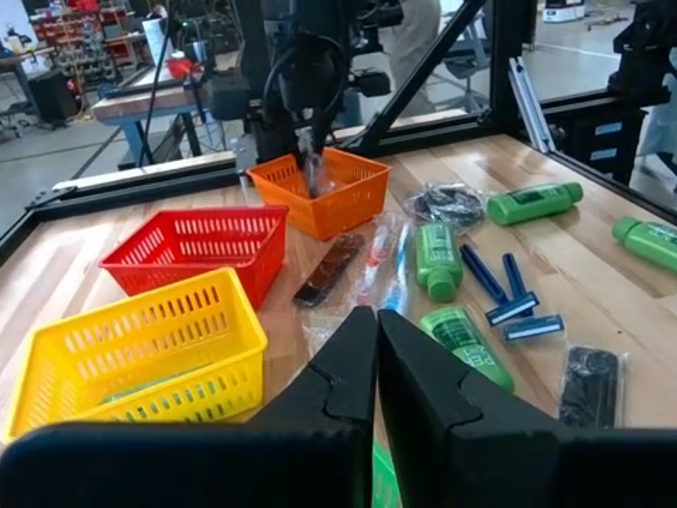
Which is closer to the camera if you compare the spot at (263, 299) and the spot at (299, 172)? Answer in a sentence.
Of the spot at (263, 299) and the spot at (299, 172), the lower depth value goes to the spot at (263, 299).
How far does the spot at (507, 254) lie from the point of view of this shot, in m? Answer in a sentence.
The camera sees the spot at (507, 254) at a depth of 0.42 meters.
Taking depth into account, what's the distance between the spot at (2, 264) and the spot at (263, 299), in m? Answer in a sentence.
Taking depth into account, the spot at (2, 264) and the spot at (263, 299) are 0.38 meters apart.
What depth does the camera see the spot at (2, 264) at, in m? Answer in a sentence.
The spot at (2, 264) appears at a camera distance of 0.57 meters.
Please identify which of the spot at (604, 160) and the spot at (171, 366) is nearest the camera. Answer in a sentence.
Comparing the spot at (604, 160) and the spot at (171, 366), the smaller distance from the camera belongs to the spot at (171, 366).
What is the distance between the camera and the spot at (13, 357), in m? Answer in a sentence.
Seen from the camera, the spot at (13, 357) lies at a depth of 0.40 meters.
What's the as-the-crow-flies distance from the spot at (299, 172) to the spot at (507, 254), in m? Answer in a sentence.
The estimated distance from the spot at (507, 254) to the spot at (299, 172) is 0.29 meters.
